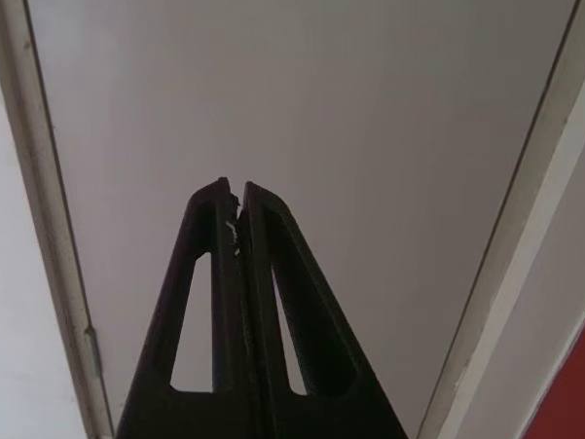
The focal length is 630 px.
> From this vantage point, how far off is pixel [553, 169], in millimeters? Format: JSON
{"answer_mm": 704}
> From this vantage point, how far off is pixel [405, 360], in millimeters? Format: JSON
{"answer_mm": 918}
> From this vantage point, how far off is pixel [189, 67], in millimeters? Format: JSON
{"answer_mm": 620}
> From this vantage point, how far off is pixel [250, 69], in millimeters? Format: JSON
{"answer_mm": 625}
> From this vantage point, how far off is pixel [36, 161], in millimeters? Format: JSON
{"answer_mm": 673}
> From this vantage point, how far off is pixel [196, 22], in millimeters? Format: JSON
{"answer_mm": 592}
